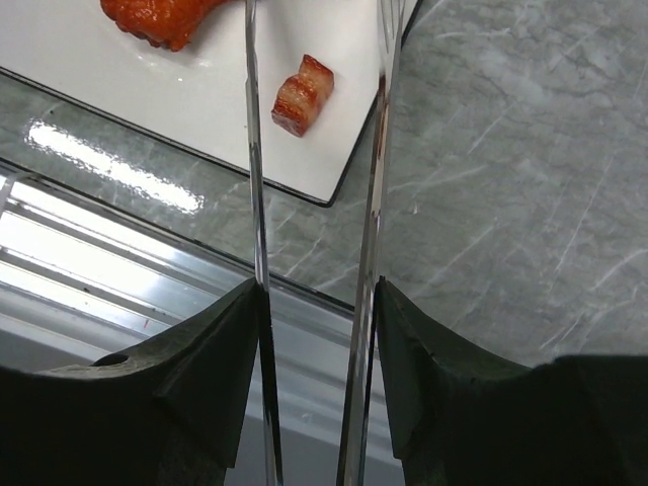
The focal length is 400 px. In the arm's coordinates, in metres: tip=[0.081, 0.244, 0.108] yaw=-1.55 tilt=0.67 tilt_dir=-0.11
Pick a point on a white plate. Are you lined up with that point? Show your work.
White plate: at (183, 96)
Where the gripper would land if lowered straight down: (308, 236)
Offset right in the image ≈ -0.064 m
Offset up in the image ≈ 0.080 m
Image right, in the arm's axes = (cos(yaw), sin(yaw)) = (cos(-1.55), sin(-1.55)) = (0.021, -1.000)
Image up, in the arm's axes = (-sin(yaw), cos(yaw)) = (1.000, 0.021)
Move = offset right × image right + offset up × image up = -0.064 × (0.021, -1.000) + 0.080 × (1.000, 0.021) = (0.079, 0.066) m
Target = tip + move = (0.081, 0.244) + (0.079, 0.066) = (0.160, 0.310) m
Length of the move = √(0.079² + 0.066²) = 0.103 m
Lined up (within 0.02 m)? 0.103 ≥ 0.02, so no
